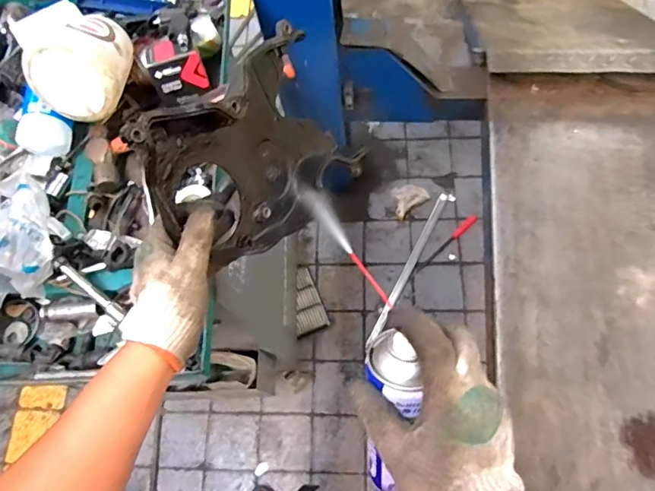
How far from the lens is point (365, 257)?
160.6cm

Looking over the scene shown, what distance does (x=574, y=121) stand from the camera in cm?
122.3

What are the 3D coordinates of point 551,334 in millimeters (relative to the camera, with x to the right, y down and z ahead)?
(469, 187, 1047)

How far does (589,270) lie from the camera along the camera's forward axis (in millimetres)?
1048

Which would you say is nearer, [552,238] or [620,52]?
[552,238]

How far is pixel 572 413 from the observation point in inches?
38.41

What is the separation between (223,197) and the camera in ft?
1.69

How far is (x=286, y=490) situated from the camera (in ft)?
4.54

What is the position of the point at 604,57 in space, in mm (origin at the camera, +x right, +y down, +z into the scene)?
(662, -449, 1194)

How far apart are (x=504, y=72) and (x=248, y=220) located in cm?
93.8

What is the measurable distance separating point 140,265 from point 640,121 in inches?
47.91

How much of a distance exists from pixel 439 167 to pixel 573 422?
95.5cm

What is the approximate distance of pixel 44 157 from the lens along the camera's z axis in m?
0.76

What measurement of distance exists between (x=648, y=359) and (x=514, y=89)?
2.312 ft

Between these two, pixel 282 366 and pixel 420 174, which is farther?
pixel 420 174

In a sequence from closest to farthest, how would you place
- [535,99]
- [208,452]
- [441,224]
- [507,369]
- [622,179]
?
1. [507,369]
2. [622,179]
3. [535,99]
4. [208,452]
5. [441,224]

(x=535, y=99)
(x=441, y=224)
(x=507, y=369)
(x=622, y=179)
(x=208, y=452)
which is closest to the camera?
(x=507, y=369)

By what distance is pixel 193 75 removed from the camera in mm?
715

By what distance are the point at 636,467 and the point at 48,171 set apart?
115.1 cm

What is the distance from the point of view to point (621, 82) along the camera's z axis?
3.952ft

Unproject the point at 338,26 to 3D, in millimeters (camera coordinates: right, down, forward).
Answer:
(24, -471, 1073)

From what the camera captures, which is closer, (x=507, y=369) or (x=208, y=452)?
(x=507, y=369)

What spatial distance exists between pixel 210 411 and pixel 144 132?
1.25m
